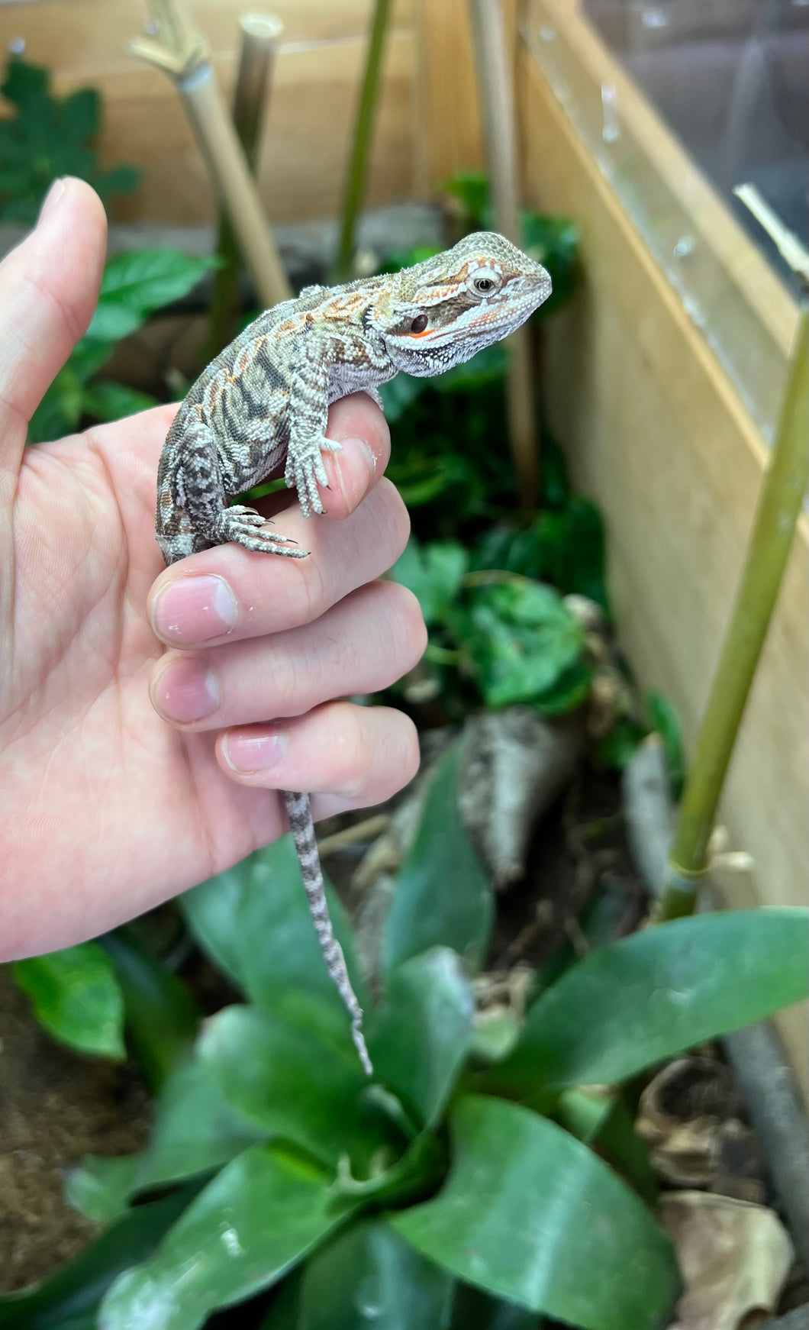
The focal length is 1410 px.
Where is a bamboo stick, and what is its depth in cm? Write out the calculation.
Location: (248, 136)
Endpoints: (216, 354), (264, 14)
Apparent size = √((264 - 216)² + (354 - 14)²) = 343 px
True size ≈ 12.8 cm
Depth = focal length · true size / apparent size = 1410 · 12.8 / 343 = 52.6 cm
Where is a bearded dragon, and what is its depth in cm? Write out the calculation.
Location: (290, 424)
Endpoints: (363, 1063), (370, 278)
Apparent size = √((370 - 363)² + (1063 - 278)²) = 785 px
True size ≈ 17.2 cm
Depth = focal length · true size / apparent size = 1410 · 17.2 / 785 = 30.9 cm
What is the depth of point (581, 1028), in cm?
36.4
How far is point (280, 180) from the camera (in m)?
0.680
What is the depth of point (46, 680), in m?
0.344
